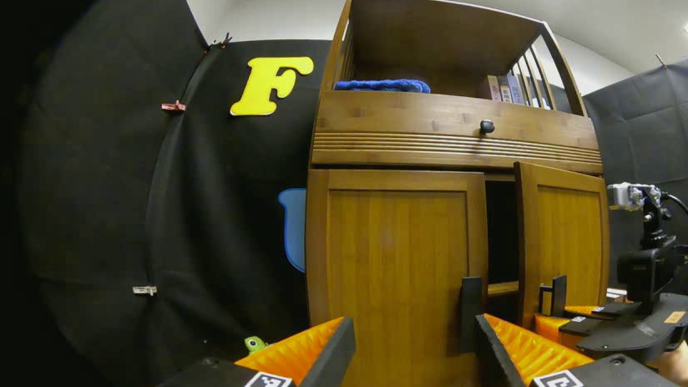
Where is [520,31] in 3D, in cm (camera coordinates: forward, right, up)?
(54.7, 50.1, 58.7)

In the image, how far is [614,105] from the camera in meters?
0.77

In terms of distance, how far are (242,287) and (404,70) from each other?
1.01 meters

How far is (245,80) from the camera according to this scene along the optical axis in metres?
0.94

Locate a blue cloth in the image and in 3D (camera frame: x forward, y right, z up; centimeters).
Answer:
[381, 85], at (47.7, 6.4, 23.7)

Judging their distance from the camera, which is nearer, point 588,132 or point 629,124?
point 588,132

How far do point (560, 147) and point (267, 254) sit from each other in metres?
0.85

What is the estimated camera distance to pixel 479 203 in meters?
0.37

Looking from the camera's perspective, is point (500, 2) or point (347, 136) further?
point (500, 2)

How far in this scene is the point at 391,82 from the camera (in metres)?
0.48

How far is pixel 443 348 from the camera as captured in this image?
1.135 feet

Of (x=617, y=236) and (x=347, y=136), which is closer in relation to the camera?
(x=347, y=136)

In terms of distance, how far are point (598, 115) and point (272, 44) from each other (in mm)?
1723

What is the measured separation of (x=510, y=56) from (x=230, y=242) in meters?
1.18

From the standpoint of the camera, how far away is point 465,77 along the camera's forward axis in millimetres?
817

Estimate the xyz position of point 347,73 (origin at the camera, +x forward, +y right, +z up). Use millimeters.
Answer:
(711, -7, 395)

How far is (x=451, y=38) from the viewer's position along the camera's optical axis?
2.208 feet

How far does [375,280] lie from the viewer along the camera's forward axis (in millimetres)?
376
